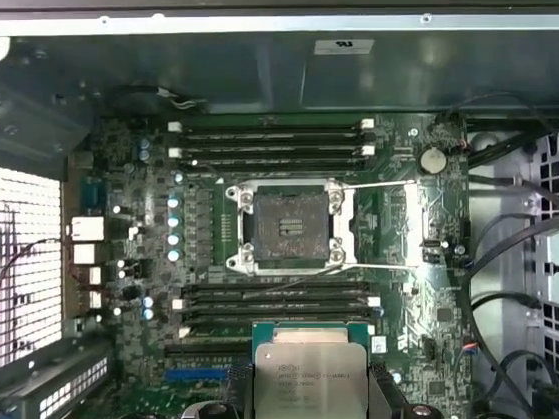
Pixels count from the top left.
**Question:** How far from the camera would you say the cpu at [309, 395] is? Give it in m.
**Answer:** 0.148

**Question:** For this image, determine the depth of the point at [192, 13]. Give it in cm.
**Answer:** 17.3

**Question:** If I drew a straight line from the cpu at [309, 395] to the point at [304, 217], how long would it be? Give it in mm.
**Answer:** 179

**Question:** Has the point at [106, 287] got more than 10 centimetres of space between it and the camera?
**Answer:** yes

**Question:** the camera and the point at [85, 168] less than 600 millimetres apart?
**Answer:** yes

